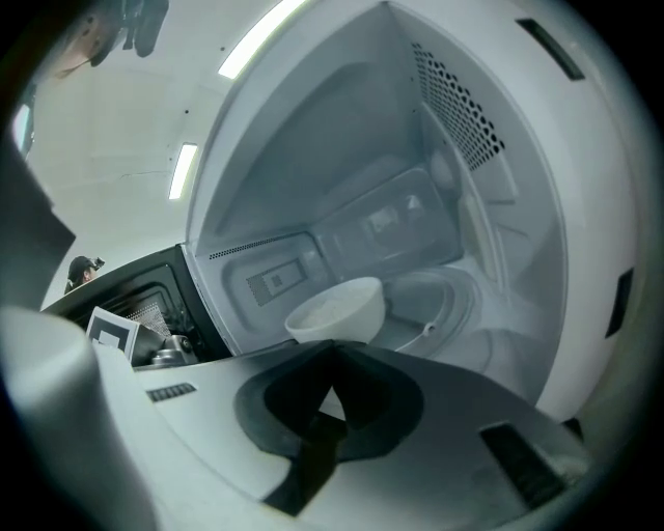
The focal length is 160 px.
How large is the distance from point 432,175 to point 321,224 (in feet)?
0.810

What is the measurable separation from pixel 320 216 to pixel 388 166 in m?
0.175

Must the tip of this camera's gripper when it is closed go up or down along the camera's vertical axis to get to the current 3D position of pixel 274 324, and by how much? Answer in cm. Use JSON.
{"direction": "down", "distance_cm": 5.1}

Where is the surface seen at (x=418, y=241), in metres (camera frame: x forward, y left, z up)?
(0.272, -0.158, 0.042)

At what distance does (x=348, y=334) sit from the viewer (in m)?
0.114

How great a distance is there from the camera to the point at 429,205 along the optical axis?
240 mm

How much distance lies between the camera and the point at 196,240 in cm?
14.4

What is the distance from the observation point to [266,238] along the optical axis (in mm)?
268

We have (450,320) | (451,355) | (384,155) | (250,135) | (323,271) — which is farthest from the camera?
(323,271)

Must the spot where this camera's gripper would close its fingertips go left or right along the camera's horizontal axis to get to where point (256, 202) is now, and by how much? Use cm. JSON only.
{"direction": "left", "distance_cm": 6.8}

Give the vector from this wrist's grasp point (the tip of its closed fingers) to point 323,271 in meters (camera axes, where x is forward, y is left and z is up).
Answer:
(0.272, 0.021, 0.034)

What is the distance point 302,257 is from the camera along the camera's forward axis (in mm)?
358

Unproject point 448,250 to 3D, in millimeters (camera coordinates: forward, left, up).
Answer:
(241, -202, 23)

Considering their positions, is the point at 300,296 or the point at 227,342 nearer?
the point at 227,342

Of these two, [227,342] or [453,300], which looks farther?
[227,342]

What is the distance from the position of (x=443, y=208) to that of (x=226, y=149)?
29.3 cm

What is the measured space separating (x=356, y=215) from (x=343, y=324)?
0.256m

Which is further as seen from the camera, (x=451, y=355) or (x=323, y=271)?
(x=323, y=271)

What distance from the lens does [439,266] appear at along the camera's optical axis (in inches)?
8.67

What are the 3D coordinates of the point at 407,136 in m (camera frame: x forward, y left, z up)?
(0.121, -0.071, 0.125)

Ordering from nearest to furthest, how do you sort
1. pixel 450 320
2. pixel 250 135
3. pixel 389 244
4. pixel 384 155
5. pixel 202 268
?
1. pixel 250 135
2. pixel 450 320
3. pixel 384 155
4. pixel 202 268
5. pixel 389 244

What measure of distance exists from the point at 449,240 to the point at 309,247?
292 mm

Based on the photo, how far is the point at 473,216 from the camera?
0.271 feet

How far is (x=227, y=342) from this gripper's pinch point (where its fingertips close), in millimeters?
171

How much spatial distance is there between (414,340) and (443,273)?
124mm

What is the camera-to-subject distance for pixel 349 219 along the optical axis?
329 mm

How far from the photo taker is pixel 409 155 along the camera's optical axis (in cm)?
17.0
